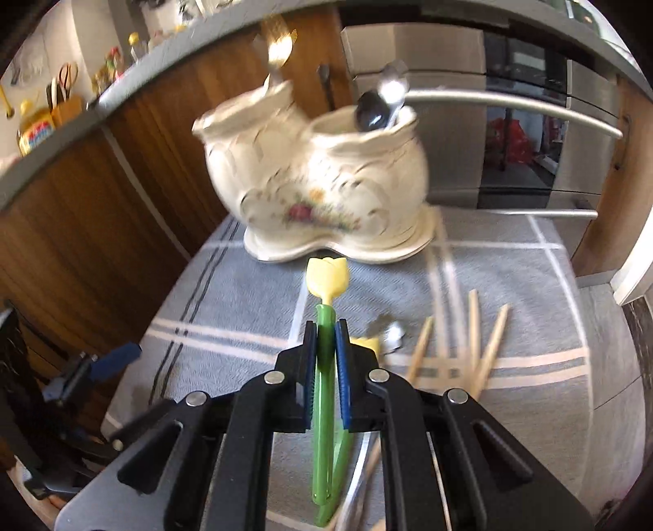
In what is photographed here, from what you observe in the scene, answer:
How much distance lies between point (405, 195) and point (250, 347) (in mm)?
166

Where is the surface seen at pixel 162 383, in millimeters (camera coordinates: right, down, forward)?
(-151, 109, 182)

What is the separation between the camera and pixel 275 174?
0.17 metres

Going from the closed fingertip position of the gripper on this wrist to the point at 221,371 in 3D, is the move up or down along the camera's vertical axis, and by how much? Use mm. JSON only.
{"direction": "down", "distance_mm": 49}

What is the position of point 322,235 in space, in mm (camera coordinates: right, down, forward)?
(-1, -28, 216)

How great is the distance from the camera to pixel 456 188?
0.39m

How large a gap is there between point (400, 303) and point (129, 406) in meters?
0.28

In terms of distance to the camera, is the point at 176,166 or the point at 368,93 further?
the point at 176,166

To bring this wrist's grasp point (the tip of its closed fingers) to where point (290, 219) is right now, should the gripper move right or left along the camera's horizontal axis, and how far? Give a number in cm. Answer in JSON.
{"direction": "left", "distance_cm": 2.7}

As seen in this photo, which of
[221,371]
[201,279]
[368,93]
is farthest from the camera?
[201,279]

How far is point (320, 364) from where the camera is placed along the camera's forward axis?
4.39 inches

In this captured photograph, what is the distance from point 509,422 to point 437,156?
0.38 m

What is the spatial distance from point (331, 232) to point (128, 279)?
45.4 centimetres

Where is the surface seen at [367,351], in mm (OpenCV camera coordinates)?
(18, 34, 96)

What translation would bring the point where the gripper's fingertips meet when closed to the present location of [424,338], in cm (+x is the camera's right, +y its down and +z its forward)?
(7.1, 1.4, 3.4)

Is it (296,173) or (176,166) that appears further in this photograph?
(176,166)

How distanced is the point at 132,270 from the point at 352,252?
18.55 inches

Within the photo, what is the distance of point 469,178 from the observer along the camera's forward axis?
1.207 ft

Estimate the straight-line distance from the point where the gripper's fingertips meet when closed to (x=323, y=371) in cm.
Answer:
2.2

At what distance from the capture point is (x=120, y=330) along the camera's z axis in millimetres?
363

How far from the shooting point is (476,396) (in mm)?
124

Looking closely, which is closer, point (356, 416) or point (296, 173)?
point (356, 416)

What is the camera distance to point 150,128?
327 millimetres

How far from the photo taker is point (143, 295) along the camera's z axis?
0.44m

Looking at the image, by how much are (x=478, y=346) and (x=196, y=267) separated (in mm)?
303

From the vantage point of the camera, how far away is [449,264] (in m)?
0.20

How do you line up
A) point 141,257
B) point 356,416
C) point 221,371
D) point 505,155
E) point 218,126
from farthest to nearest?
point 505,155 → point 141,257 → point 221,371 → point 218,126 → point 356,416
